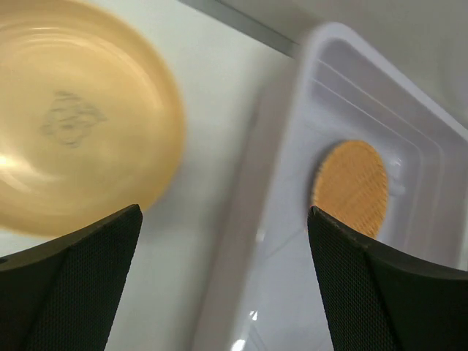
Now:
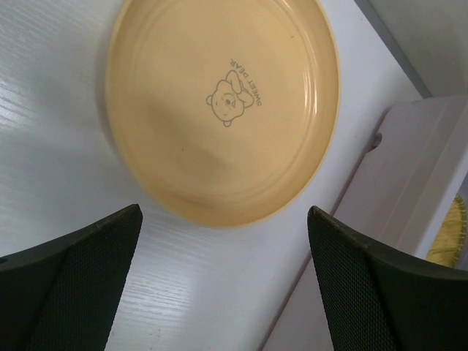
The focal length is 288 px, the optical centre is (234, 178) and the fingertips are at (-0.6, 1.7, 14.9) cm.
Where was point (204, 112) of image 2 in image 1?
[45, 141]
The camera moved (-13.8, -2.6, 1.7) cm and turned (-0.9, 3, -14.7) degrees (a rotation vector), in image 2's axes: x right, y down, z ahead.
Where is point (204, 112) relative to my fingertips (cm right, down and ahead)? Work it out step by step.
Same point in image 1: (45, 141)
Lens distortion: small
With the camera's turn undone = (45, 141) rotated by (0.9, -3, 14.7) degrees = (39, 84)
Disparity in x = 39 - 204 = -165 px
Pixels from centre = 39 - 234 = -195 px
Depth = (focal length * move right - pixels from centre * move ahead) / disparity = (288 * (-13.8) - (-195) * 1.7) / (-165) = (-3974.4 - (-331.5)) / (-165) = -3642.9 / (-165) = 22.1 cm
Right of the camera = (x - centre x) * depth / focal length = (204 - 234) * 22.1 / 288 = -2.3 cm
Down from the camera = (y - centre y) * depth / focal length = (112 - 178) * 22.1 / 288 = -5.1 cm
From the fingertips = (right, down, depth) - fingertips = (-2.3, -5.1, 22.1) - (-0.6, 1.7, 14.9) = (-1.7, -6.8, 7.2) cm
If I closed now, would that point be between the fingertips? no
